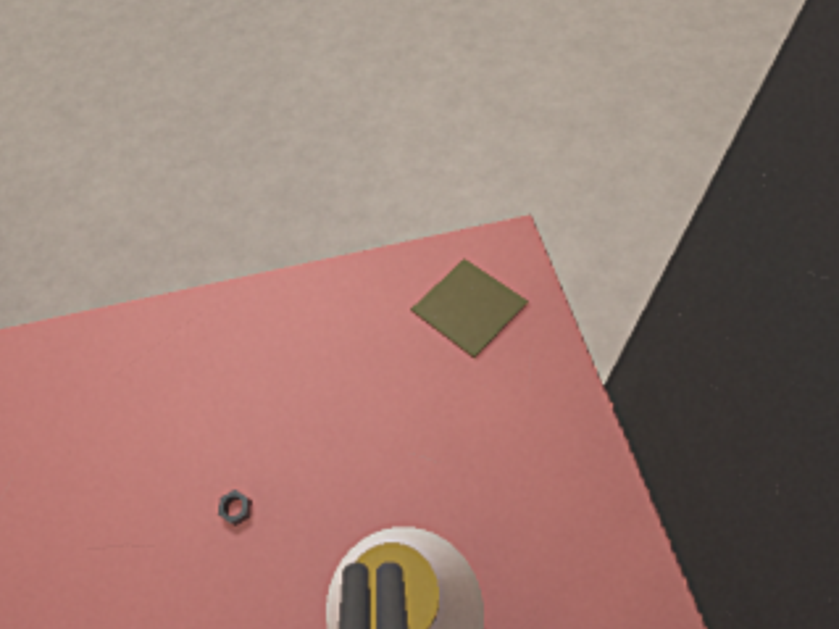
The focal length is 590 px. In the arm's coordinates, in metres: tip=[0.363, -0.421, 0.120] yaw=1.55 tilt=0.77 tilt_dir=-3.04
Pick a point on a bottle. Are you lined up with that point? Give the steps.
Bottle: pixel (422, 596)
Spot straight below the gripper: (406, 623)
Gap right in the picture ≈ 0.006 m
Gap up in the picture ≈ 0.008 m
Picture right, in the arm's axes = (cos(yaw), sin(yaw)) = (cos(1.55), sin(1.55)) = (0.021, 1.000)
Picture up, in the arm's axes = (-sin(yaw), cos(yaw)) = (-1.000, 0.021)
Move = gap right * picture right + gap up * picture up = 0.006 * (0.021, 1.000) + 0.008 * (-1.000, 0.021) = (-0.008, 0.006) m
Goal = tip + move = (0.363, -0.421) + (-0.008, 0.006) = (0.355, -0.415) m
Length of the move = sqrt((-0.008)^2 + 0.006^2) = 0.010 m
Lined up (within 0.02 m)? 0.010 < 0.02, so yes
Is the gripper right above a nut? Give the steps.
Nut: pixel (227, 501)
Spot straight below the gripper: (406, 623)
Gap right in the picture ≈ -0.128 m
Gap up in the picture ≈ 0.087 m
Picture right, in the arm's axes = (cos(yaw), sin(yaw)) = (cos(1.55), sin(1.55)) = (0.021, 1.000)
Picture up, in the arm's axes = (-sin(yaw), cos(yaw)) = (-1.000, 0.021)
Move = gap right * picture right + gap up * picture up = -0.128 * (0.021, 1.000) + 0.087 * (-1.000, 0.021) = (-0.090, -0.126) m
Goal = tip + move = (0.363, -0.421) + (-0.090, -0.126) = (0.273, -0.547) m
Length of the move = sqrt((-0.090)^2 + (-0.126)^2) = 0.155 m
Lined up (within 0.02 m)? 0.155 >= 0.02, so no
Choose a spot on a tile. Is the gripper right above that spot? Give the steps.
Tile: pixel (469, 306)
Spot straight below the gripper: (406, 623)
Gap right in the picture ≈ 0.044 m
Gap up in the picture ≈ 0.228 m
Picture right, in the arm's axes = (cos(yaw), sin(yaw)) = (cos(1.55), sin(1.55)) = (0.021, 1.000)
Picture up, in the arm's axes = (-sin(yaw), cos(yaw)) = (-1.000, 0.021)
Move = gap right * picture right + gap up * picture up = 0.044 * (0.021, 1.000) + 0.228 * (-1.000, 0.021) = (-0.227, 0.049) m
Goal = tip + move = (0.363, -0.421) + (-0.227, 0.049) = (0.136, -0.372) m
Length of the move = sqrt((-0.227)^2 + 0.049^2) = 0.232 m
Lined up (within 0.02 m)? 0.232 >= 0.02, so no
